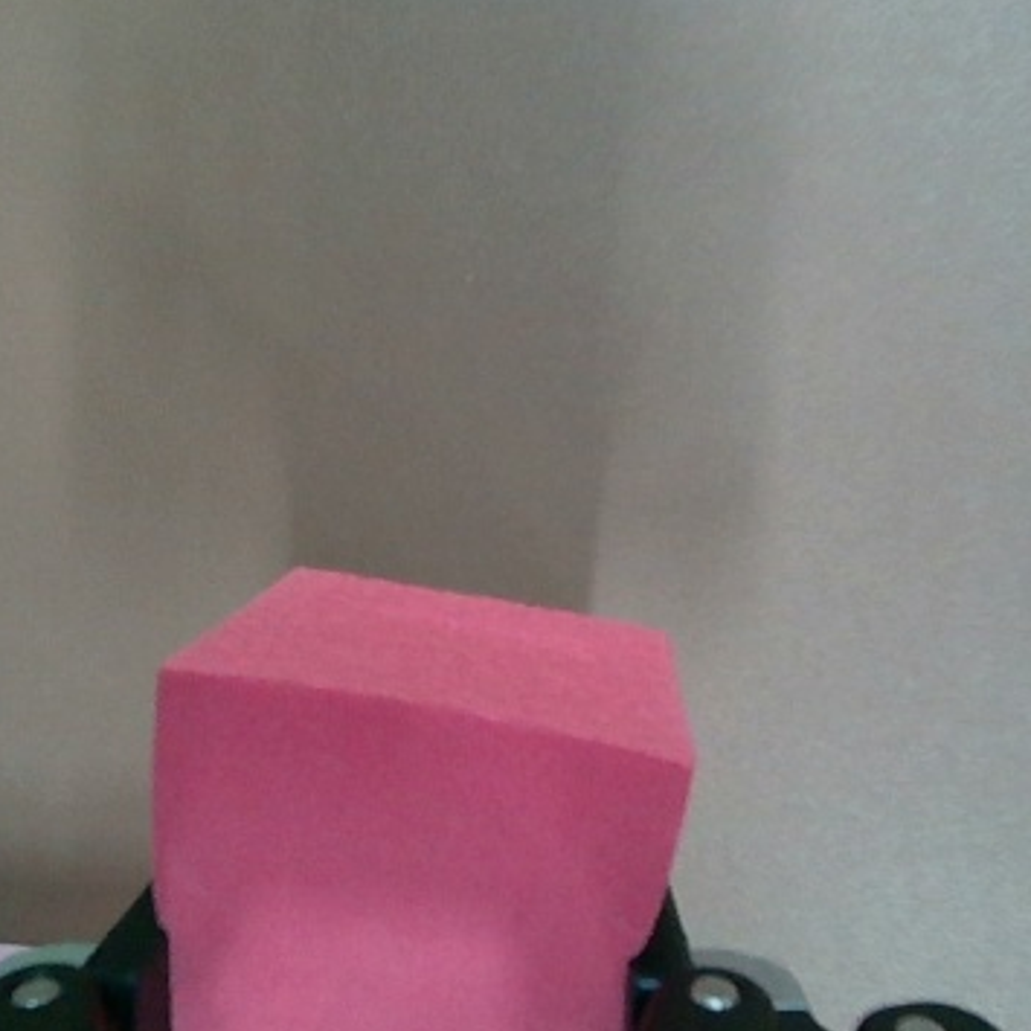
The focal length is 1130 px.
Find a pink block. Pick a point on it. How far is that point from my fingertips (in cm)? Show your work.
Where the fingertips would meet: at (417, 929), depth: about 16.4 cm
Pink block: at (425, 788), depth: about 12.0 cm
Forward = object depth - fingertip depth = 12.0 - 16.4 = -4.4 cm
Right of the fingertips: about 0.4 cm
Down from the fingertips: about -3.2 cm
Distance = sqrt(forward^2 + right^2 + down^2) = sqrt((-4.4)^2 + 0.4^2 + (-3.2)^2) = 5.5 cm
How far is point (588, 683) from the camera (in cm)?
14.2
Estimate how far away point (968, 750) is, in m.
0.219
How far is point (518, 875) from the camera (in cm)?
12.1
